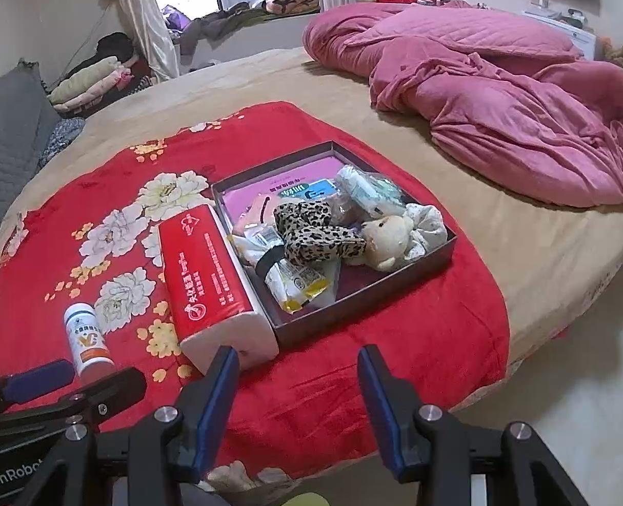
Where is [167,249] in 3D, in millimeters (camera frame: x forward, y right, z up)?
(310, -153, 5)

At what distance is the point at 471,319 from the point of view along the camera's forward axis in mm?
297

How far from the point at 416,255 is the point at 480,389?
171 mm

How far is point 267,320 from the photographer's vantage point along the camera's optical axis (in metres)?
0.286

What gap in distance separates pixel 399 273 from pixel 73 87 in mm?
2146

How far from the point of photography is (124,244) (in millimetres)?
470

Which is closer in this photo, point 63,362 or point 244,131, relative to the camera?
point 63,362

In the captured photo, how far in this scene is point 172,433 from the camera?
70 millimetres

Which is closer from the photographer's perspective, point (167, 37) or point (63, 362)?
point (63, 362)

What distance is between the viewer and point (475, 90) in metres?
0.452

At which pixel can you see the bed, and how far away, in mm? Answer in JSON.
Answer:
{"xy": [535, 242], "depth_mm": 368}

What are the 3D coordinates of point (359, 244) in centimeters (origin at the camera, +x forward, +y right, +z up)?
(30.8, 4.7, 0.8)

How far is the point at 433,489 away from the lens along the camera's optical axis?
0.052 meters

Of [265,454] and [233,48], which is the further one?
[233,48]

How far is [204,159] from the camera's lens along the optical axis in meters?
0.624

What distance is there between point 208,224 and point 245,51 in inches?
116.15

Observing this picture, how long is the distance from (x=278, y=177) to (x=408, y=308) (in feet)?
1.037

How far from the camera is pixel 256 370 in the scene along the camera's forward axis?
288 mm
